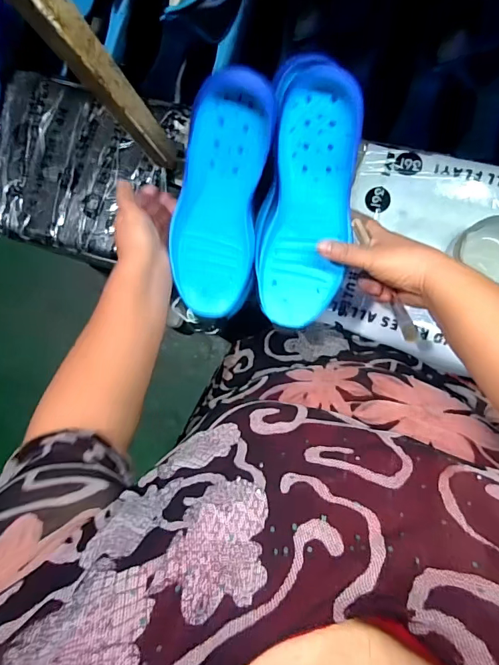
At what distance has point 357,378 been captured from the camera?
15.98 inches

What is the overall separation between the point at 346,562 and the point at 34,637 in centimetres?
14.5

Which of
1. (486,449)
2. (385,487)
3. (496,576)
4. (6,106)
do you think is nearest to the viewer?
(496,576)

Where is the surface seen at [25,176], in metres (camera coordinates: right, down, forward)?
(-0.330, -0.230, 0.615)

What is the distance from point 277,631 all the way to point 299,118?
0.394 meters

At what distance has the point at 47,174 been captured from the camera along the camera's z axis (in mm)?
609

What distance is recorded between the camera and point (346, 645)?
0.657 feet

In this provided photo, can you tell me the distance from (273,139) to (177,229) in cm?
13.6

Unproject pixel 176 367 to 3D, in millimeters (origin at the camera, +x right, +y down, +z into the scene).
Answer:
(-231, 111, 1319)

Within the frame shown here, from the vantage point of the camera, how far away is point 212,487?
234 millimetres

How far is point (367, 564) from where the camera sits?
211 mm

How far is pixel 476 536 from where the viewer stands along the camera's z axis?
0.224 metres

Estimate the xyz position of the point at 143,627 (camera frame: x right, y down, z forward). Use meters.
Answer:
(-0.044, 0.123, 0.175)

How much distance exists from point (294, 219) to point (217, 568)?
1.104 ft

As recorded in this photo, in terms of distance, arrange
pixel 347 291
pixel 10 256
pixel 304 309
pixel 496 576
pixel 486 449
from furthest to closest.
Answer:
pixel 10 256, pixel 347 291, pixel 304 309, pixel 486 449, pixel 496 576

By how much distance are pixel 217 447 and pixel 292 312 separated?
0.224 metres

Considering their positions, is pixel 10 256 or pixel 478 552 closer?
pixel 478 552

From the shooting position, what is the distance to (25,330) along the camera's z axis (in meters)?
2.009

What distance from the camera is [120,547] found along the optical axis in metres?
0.210

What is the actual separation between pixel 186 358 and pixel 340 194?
38.11 inches

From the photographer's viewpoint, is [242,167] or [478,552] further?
[242,167]

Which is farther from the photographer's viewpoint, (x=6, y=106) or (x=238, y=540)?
(x=6, y=106)

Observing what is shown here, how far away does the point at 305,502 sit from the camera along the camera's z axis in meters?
0.232
